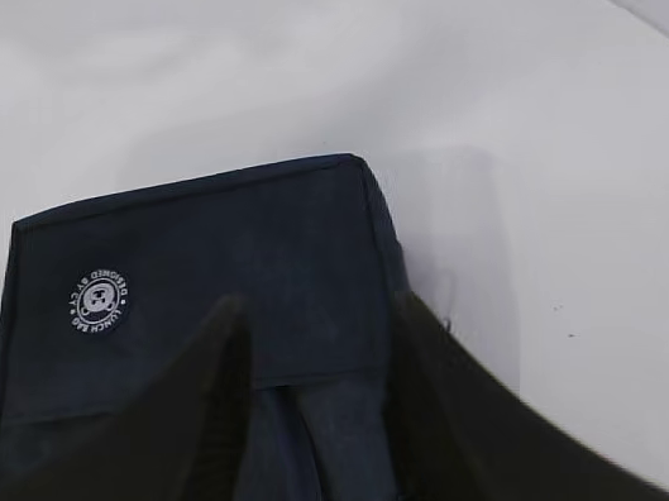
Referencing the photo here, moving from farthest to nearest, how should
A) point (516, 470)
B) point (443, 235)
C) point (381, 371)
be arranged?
point (443, 235)
point (381, 371)
point (516, 470)

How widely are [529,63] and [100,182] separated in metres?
0.36

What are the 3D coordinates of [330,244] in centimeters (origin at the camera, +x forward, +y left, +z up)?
(34.6, 0.2, 0.3)

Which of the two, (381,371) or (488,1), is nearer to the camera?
(381,371)

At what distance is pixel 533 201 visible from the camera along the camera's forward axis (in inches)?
18.14

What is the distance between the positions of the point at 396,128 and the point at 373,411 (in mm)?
246

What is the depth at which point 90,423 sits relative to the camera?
0.33 m

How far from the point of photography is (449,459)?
7.5cm

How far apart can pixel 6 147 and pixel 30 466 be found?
0.31m

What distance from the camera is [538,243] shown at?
450 millimetres

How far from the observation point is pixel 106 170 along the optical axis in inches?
20.17

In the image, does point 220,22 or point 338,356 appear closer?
point 338,356

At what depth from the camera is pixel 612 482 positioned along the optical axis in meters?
0.07

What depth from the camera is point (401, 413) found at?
0.11 m

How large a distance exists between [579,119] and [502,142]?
6.2 cm

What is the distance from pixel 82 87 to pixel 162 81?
7.6cm

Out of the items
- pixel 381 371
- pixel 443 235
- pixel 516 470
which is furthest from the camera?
pixel 443 235

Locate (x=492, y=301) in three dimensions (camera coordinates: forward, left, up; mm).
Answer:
(427, -107, -34)

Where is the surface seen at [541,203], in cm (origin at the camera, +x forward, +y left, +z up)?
(46.1, -15.3, 3.5)

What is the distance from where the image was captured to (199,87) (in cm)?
53.0

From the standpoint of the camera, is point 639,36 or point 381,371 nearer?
point 381,371

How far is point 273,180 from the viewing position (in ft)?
1.21

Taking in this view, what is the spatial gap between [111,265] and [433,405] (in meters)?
0.31
